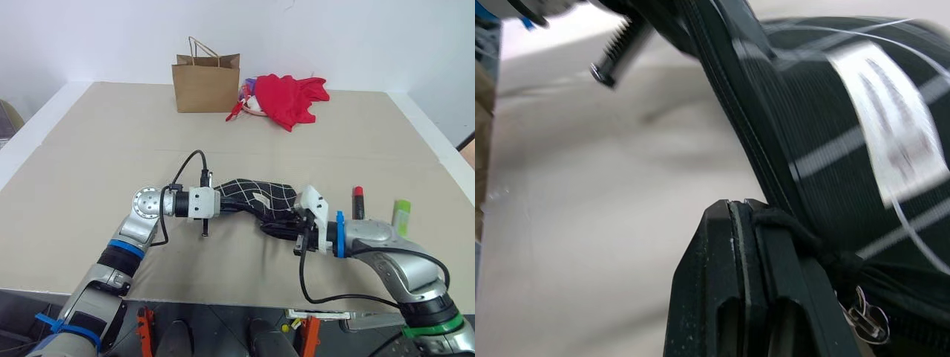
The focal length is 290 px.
* **larger camera distance pixel <653, 104> or the small white label at <891, 122>:** pixel <653, 104>
* **viewer distance to pixel <855, 135> (cm):** 10.0
* **sensor-to-pixel <813, 219> distance (cm):** 8.5
